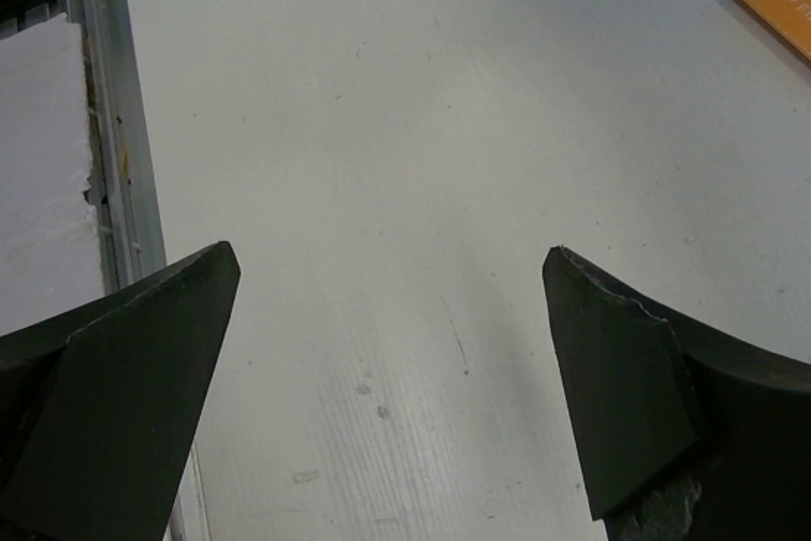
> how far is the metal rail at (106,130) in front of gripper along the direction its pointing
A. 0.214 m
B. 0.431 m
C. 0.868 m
A
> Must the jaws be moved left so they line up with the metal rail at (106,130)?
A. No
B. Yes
B
